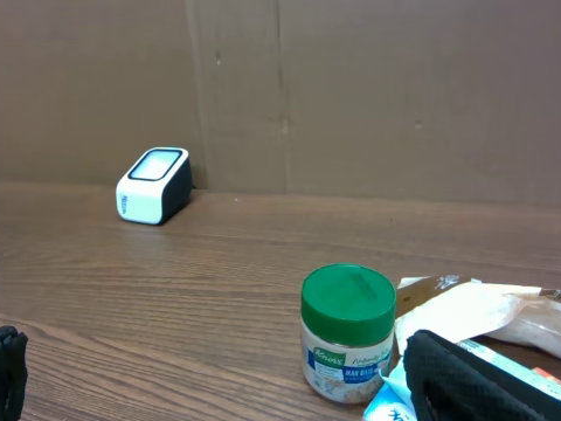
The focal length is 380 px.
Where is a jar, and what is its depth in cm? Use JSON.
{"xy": [348, 294], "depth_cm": 26.6}
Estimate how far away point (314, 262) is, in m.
0.452
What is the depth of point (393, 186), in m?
0.580
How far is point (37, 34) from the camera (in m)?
0.716
